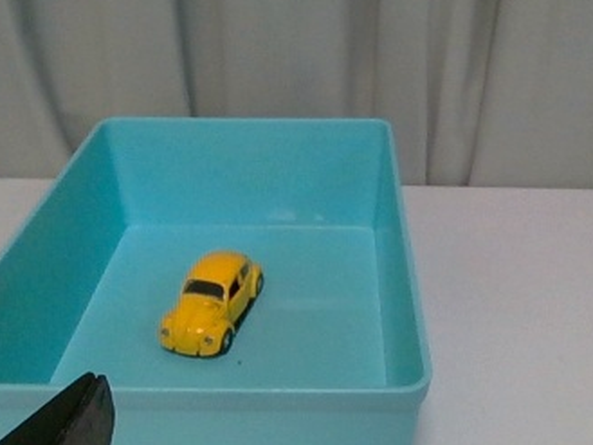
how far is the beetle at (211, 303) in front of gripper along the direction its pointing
11.9 inches.
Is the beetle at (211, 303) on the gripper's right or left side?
Left.
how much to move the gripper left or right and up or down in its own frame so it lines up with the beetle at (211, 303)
Left 3.2 inches, down 8.1 inches.
